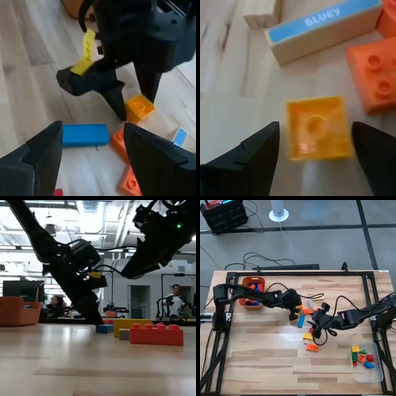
The vertical component of the blue block seen at (84, 135)'s offset from the gripper axis, in the wrist image, is 0.06 meters down.
